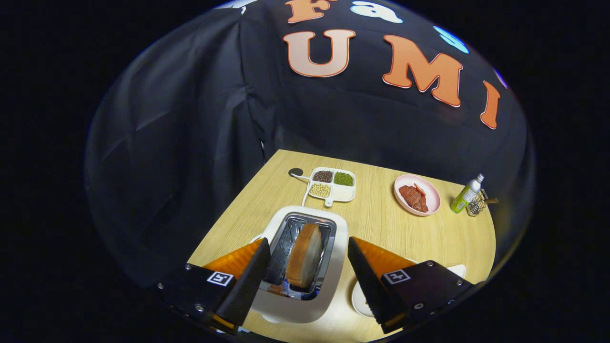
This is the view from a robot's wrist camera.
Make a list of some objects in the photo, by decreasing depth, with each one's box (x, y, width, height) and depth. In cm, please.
- white divided tray: [309, 167, 47, 40], 47.9 cm
- pink bowl: [394, 174, 47, 42], 45.6 cm
- bread slice: [285, 223, 37, 66], 13.4 cm

